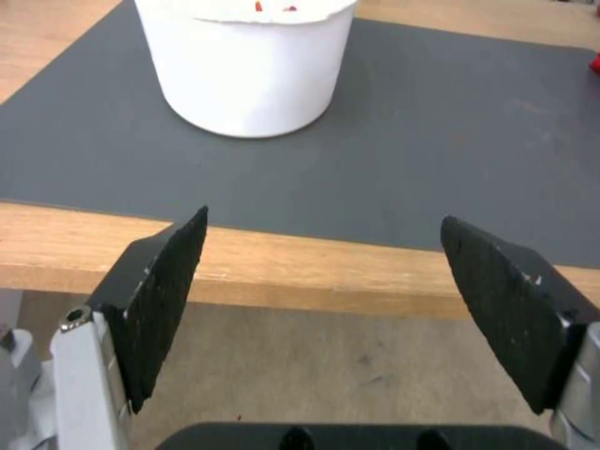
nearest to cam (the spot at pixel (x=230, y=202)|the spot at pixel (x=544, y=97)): The spot at pixel (x=230, y=202)
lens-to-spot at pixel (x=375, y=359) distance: 975 mm
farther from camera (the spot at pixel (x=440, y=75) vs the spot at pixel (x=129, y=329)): The spot at pixel (x=440, y=75)
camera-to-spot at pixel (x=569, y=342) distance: 75 mm
